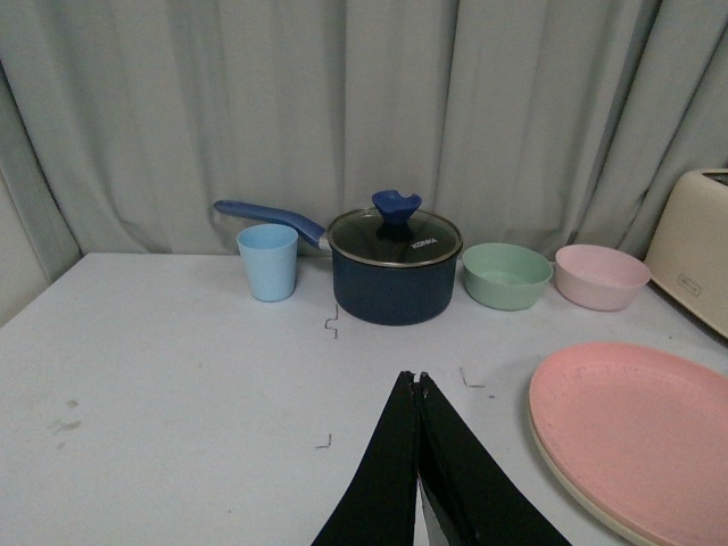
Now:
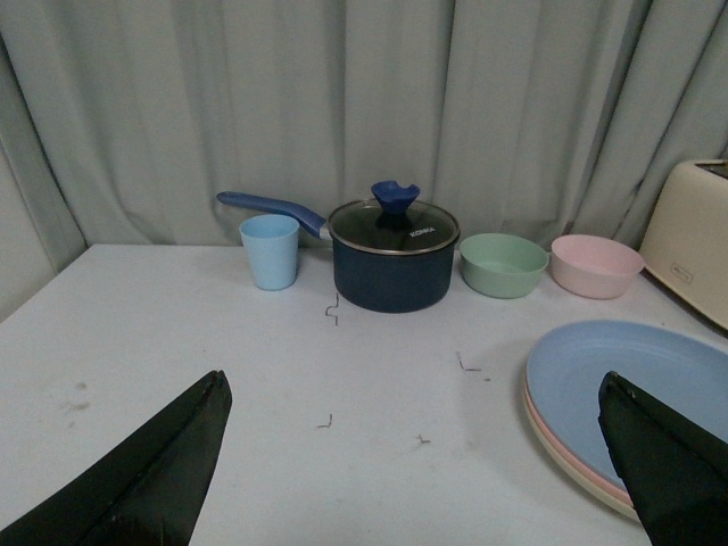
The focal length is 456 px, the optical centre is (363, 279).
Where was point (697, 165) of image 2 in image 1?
[705, 174]
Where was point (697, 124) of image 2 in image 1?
[705, 133]
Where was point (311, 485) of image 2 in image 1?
[309, 510]
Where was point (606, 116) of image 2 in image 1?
[612, 125]
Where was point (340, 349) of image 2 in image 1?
[340, 364]
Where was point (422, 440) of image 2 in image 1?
hidden
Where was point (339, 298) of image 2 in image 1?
[339, 310]
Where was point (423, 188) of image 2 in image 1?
[425, 197]
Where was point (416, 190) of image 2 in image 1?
[418, 200]
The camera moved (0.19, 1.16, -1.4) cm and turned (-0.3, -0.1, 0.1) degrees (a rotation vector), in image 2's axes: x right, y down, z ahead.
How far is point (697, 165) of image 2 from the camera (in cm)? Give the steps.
Same point in image 1: (705, 174)
Lens distortion: small
Corrected for the turn = (705, 174) rotated by (0.3, 0.1, -0.1) degrees = (706, 171)
Parallax in x = 706 - 697 = 9 px, too small to triangulate
Estimated depth ≈ 60.6 cm
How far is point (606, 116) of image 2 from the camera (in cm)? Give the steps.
Same point in image 1: (612, 125)
Lens distortion: small
Corrected for the turn = (612, 125) rotated by (0.3, 0.1, -0.1) degrees = (613, 122)
Parallax in x = 613 - 606 = 7 px, too small to triangulate
Estimated depth ≈ 60.8 cm
